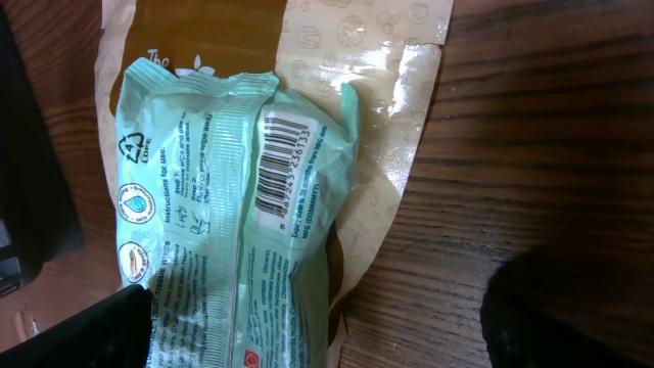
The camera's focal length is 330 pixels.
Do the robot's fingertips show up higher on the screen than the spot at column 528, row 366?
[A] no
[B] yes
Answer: B
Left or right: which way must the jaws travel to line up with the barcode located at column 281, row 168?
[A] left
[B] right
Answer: A
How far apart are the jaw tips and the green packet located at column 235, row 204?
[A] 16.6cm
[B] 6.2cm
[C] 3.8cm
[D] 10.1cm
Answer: C
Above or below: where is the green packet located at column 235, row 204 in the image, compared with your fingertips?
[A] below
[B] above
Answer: B
